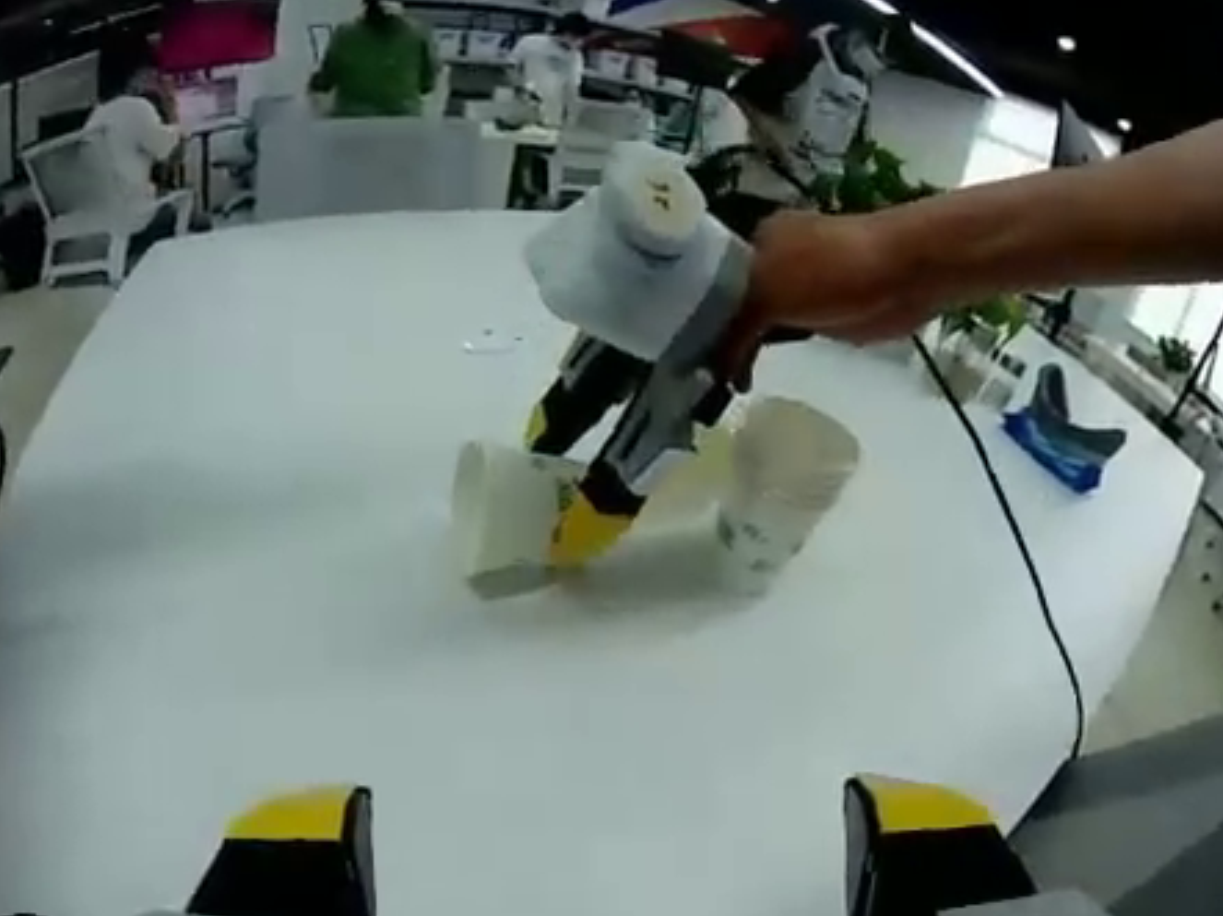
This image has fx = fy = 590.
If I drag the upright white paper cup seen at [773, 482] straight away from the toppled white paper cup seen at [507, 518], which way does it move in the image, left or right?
right
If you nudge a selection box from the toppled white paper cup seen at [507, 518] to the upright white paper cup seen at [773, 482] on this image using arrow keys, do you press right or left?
right
